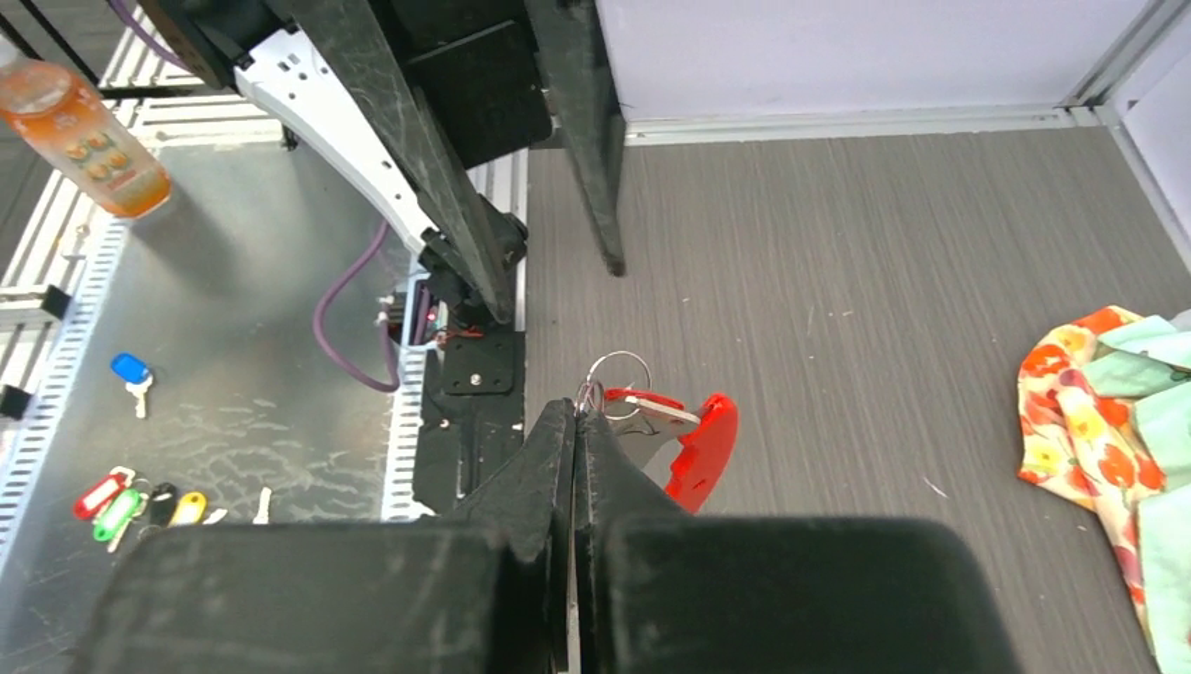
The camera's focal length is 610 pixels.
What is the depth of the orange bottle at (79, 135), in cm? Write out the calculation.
Real span ~ 7.7 cm
Edge pixels: (52, 163), (107, 108)
Span in the image = sqrt((107 - 52)**2 + (163 - 108)**2) = 78 px
Depth = focal length * real span / span in the image = 610 * 7.7 / 78 = 60.2 cm
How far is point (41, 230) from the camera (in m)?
0.700
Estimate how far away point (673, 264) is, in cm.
65.9
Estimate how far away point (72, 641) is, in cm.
50.7
